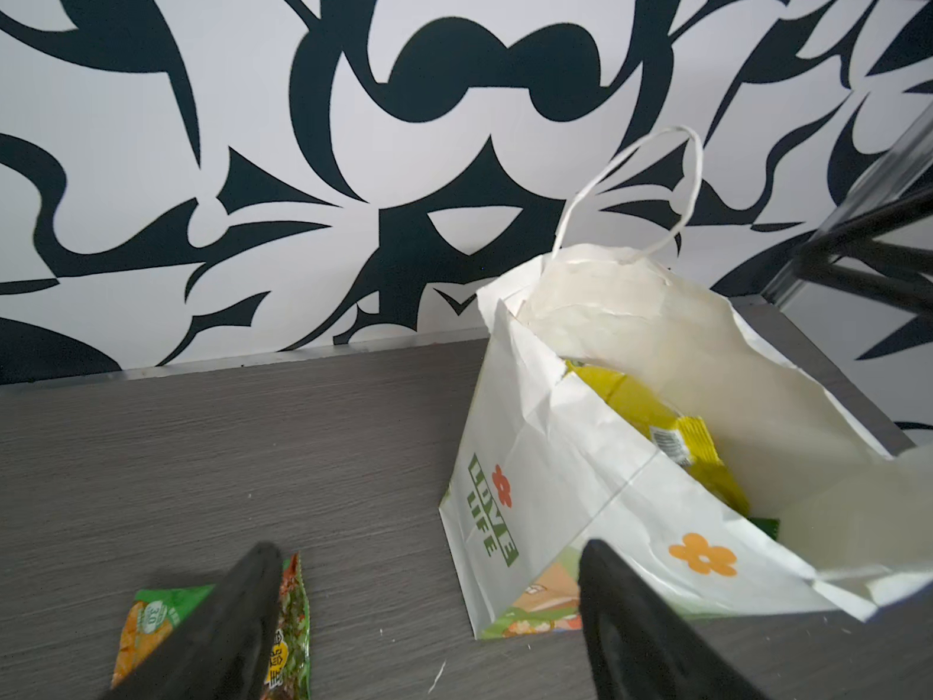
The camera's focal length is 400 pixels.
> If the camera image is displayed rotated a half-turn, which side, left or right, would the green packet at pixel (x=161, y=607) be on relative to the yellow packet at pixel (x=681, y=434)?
Right
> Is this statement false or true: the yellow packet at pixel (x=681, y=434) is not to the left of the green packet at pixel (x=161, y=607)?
True
